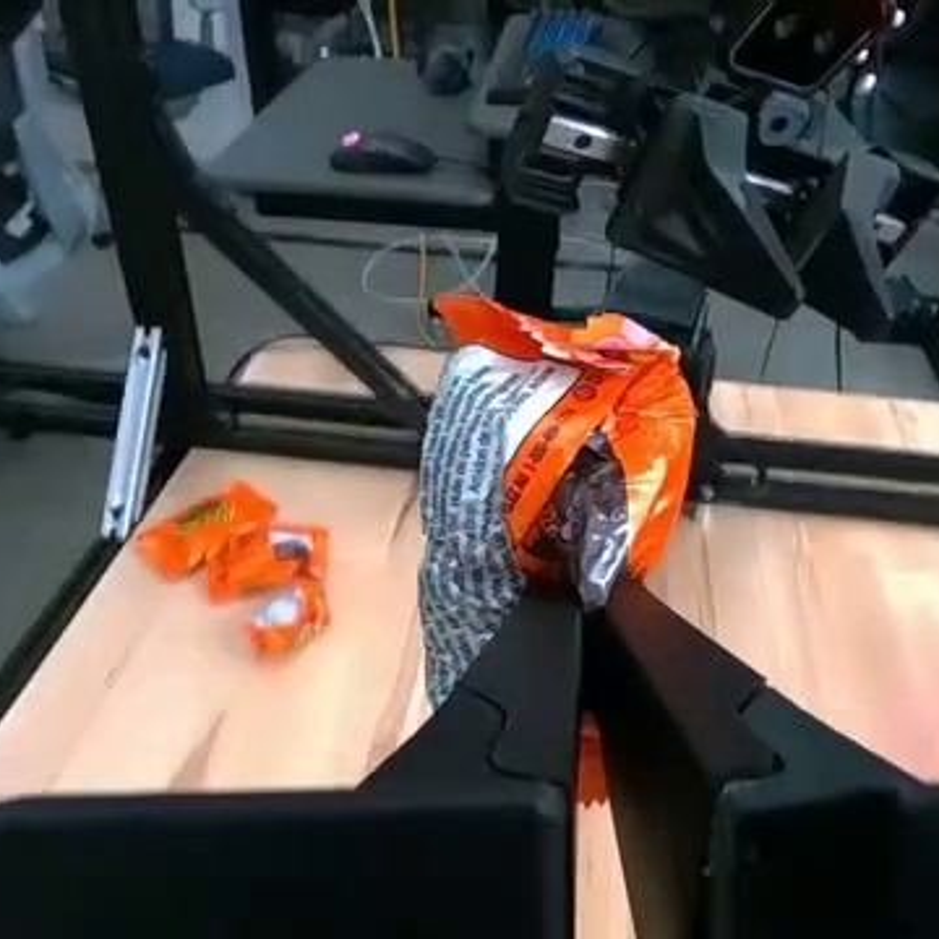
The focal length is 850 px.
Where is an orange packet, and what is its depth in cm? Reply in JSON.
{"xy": [196, 533], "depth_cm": 58.9}
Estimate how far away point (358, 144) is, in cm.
101.9
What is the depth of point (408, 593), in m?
0.573
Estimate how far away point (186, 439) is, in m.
0.684
